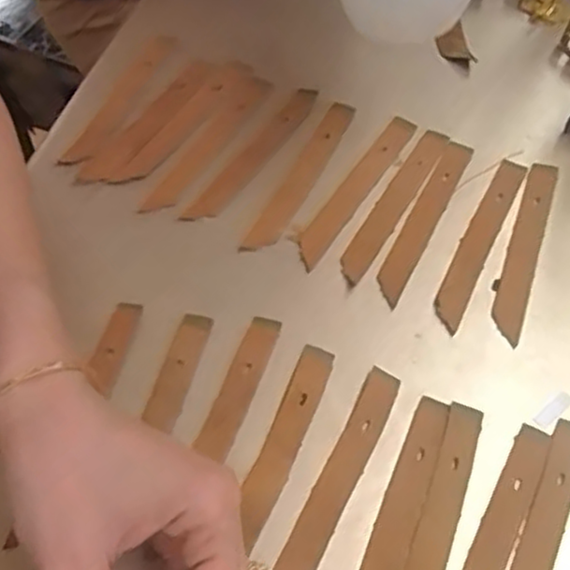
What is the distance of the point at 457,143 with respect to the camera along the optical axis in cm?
44.0

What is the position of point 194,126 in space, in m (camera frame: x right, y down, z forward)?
(-0.057, -0.099, 0.447)

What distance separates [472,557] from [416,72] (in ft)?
1.014

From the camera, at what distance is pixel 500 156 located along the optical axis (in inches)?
17.19

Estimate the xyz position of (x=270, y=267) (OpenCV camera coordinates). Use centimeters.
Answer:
(-0.8, -1.0, 39.1)

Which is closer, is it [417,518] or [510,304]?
[417,518]

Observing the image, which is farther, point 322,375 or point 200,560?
point 322,375

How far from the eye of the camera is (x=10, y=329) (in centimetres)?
27.8

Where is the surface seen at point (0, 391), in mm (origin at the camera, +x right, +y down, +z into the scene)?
(-108, 40, 270)

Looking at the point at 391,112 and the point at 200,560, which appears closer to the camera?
the point at 200,560

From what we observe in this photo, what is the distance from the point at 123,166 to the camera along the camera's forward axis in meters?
0.428

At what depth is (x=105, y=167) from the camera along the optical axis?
1.397ft

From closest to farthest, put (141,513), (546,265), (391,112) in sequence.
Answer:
(141,513)
(546,265)
(391,112)

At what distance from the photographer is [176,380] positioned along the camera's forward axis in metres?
0.354

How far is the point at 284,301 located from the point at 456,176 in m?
0.137

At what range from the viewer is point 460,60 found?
0.483 metres

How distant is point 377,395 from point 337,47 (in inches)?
10.31

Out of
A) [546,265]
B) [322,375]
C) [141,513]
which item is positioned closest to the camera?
[141,513]

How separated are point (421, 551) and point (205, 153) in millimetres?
258

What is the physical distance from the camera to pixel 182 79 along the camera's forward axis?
1.530ft

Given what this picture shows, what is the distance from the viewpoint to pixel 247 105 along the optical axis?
459 millimetres

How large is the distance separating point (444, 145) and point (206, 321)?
0.613 feet

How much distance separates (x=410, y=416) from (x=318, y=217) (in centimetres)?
12.8
